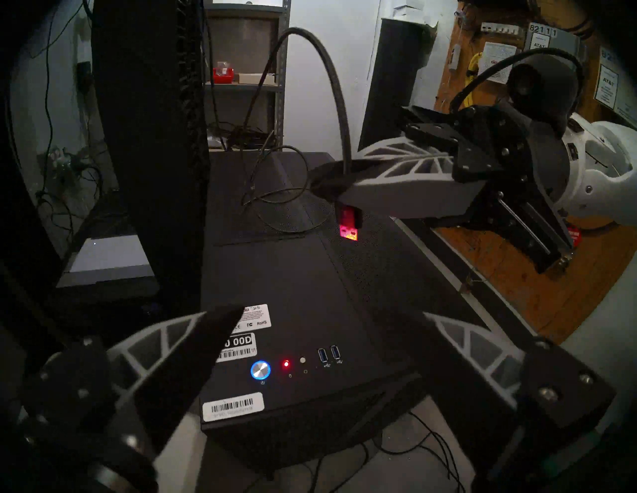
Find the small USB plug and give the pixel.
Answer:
(348, 223)

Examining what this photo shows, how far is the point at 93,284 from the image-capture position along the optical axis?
0.67 meters

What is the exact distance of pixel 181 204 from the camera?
447mm

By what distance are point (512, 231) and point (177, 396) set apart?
0.17 m

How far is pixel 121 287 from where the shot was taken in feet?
2.22

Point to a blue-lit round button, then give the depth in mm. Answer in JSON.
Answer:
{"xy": [261, 369], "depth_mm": 213}

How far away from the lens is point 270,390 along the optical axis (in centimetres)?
20.0

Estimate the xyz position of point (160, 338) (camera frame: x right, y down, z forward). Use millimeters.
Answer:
(-51, 31, 72)

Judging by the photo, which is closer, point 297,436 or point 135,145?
point 297,436

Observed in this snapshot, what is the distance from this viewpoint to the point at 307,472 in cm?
57.6

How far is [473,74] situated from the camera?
1005 mm

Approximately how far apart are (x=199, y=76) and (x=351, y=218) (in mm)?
650

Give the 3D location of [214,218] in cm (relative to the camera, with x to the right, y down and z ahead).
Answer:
(-16.9, -4.3, 39.1)

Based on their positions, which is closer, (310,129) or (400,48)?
(400,48)

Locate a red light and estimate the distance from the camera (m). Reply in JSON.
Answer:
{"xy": [285, 363], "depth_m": 0.222}

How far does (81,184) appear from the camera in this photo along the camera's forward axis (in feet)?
3.46

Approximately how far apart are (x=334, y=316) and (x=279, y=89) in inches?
51.93

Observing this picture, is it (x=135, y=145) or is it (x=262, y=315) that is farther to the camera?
(x=135, y=145)

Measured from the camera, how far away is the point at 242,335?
0.24 metres

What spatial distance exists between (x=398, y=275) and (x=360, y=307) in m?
0.09
